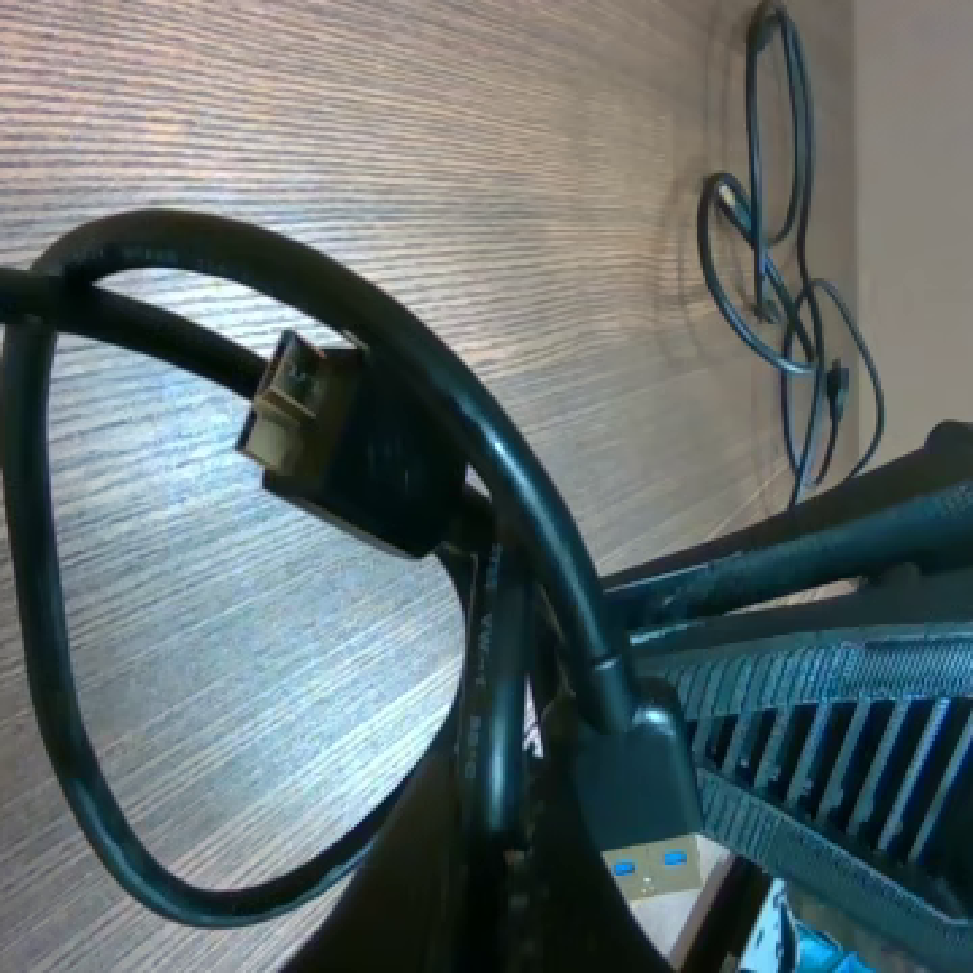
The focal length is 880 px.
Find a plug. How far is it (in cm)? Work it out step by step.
Pixel: (358, 458)
Edge pixels: (258, 391), (462, 497)
Apparent size = √((462 − 258)² + (497 − 391)²) = 230 px
Real size ≈ 2.2 cm
Depth = focal length × real size ÷ apparent size = 880 × 2.2 ÷ 230 = 8.4 cm
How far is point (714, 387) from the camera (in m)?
0.478
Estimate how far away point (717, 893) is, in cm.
51.1
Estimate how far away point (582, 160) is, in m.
0.336
